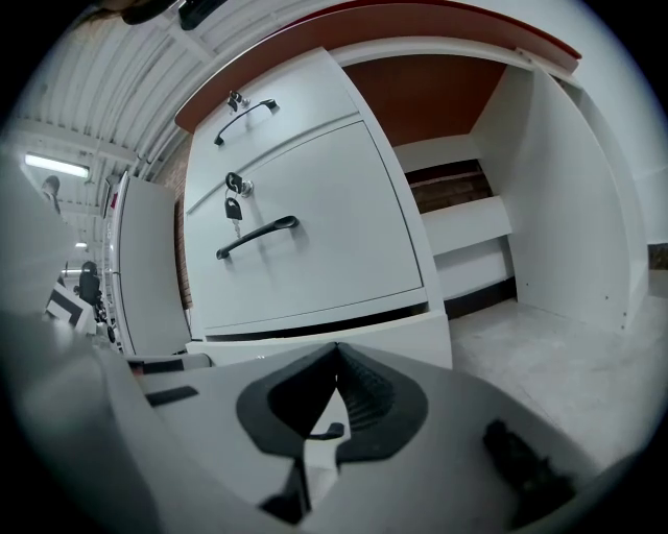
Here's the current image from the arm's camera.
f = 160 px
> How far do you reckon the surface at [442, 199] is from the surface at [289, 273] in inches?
29.6
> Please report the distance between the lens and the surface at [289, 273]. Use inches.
5.8
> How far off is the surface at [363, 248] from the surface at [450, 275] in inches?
24.0
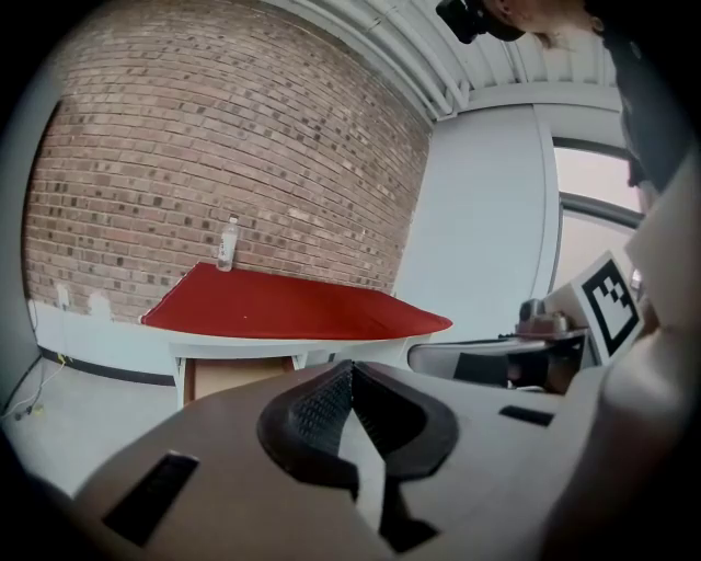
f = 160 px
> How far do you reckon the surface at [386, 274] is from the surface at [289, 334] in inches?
46.7
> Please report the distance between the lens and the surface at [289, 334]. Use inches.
12.7
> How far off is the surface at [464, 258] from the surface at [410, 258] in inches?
18.6
